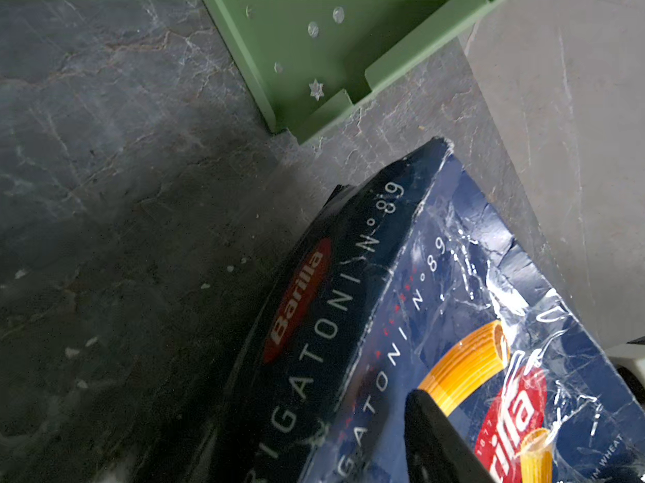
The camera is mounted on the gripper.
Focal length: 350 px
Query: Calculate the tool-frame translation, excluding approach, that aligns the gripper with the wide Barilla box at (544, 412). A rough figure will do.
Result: 0.10 m right, then 0.05 m down
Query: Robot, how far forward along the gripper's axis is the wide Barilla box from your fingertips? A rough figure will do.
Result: 0.03 m
